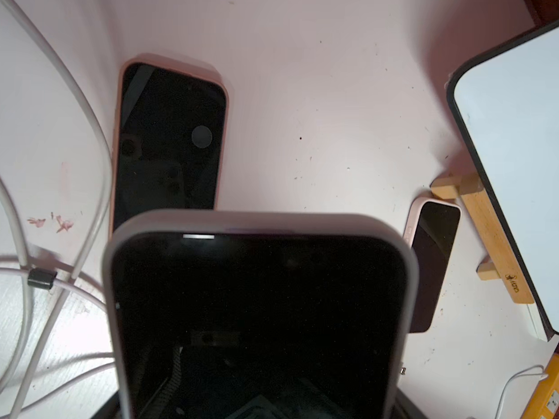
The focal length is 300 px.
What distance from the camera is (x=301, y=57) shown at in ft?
0.849

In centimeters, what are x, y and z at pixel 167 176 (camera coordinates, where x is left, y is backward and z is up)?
(8.1, -21.2, 2.2)

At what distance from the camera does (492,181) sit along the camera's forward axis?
1.019 ft

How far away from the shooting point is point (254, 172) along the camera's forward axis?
253 millimetres

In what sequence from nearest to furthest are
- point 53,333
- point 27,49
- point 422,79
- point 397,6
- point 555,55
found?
point 27,49 → point 53,333 → point 555,55 → point 397,6 → point 422,79

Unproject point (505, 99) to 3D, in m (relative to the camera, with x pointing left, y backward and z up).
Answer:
(-0.176, -0.257, 0.080)

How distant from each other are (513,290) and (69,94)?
1.588 ft

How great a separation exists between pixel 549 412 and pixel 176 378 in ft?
2.573

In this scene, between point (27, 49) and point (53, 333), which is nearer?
point (27, 49)

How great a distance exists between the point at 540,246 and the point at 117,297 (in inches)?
16.60

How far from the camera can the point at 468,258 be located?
415 mm

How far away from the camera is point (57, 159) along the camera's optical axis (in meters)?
0.187

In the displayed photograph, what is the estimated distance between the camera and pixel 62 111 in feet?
0.608

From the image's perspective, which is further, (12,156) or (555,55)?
(555,55)

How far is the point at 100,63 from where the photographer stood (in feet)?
0.629

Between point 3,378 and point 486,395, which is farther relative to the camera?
point 486,395

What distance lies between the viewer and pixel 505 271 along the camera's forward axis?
1.192 ft

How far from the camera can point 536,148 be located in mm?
275

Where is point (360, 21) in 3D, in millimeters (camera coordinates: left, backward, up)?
(-69, -281, 154)

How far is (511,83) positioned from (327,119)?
0.137 m

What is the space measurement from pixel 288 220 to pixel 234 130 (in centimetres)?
18.6

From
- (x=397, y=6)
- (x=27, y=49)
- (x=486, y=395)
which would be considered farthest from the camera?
(x=486, y=395)

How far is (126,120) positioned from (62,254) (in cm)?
9.7
